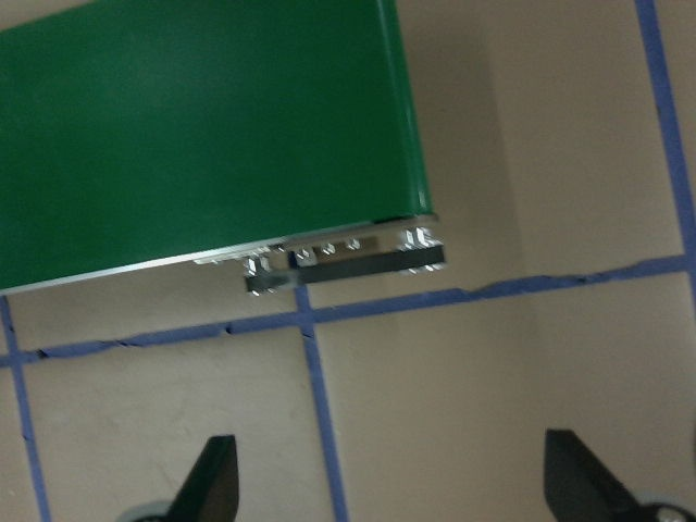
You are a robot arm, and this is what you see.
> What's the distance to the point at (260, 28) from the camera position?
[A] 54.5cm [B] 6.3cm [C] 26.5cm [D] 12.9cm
[C] 26.5cm
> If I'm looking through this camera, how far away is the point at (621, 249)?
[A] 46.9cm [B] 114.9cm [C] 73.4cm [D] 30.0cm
[D] 30.0cm
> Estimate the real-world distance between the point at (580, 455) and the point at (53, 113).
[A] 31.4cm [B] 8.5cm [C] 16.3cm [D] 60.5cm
[A] 31.4cm
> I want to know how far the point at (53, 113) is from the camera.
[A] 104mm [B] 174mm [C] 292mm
[C] 292mm
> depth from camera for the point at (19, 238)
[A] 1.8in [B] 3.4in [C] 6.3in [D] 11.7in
[D] 11.7in
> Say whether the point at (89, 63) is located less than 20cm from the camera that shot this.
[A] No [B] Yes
[A] No
